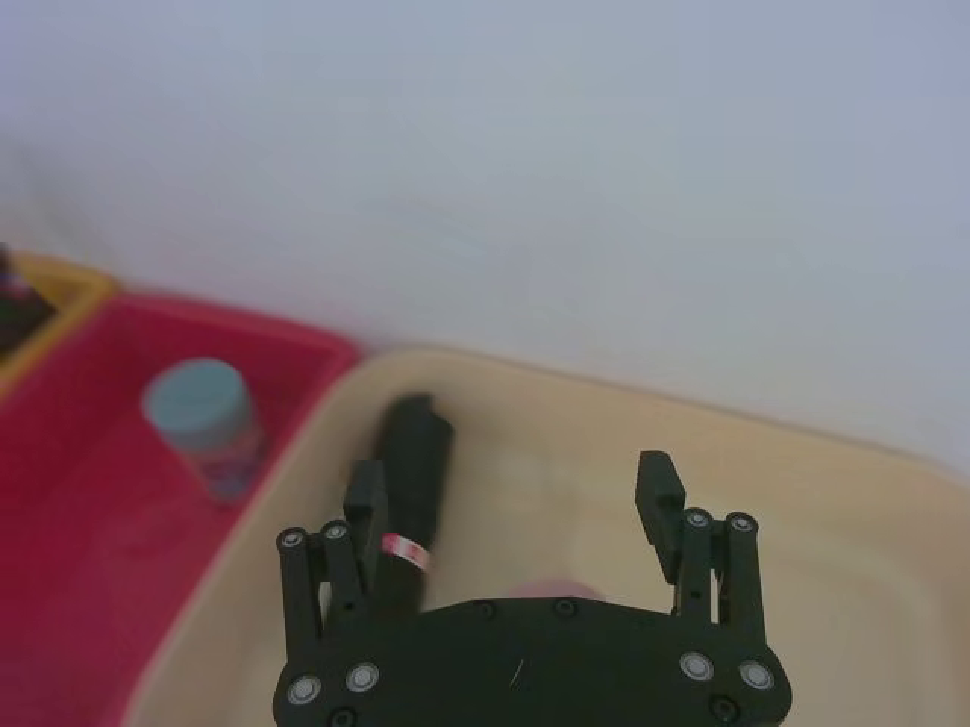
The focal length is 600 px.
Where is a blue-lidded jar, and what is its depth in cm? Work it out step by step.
Position in the image: (197, 402)
Edges: (179, 453), (250, 394)
Span in pixels = sqrt((250 - 179)^2 + (453 - 394)^2) = 92 px
Real span ≈ 4.7 cm
Distance from the camera = focal length * real span / span in pixels = 600 * 4.7 / 92 = 30.7 cm
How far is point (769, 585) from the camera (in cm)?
32.4
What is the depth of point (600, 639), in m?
0.11
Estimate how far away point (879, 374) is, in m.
0.27
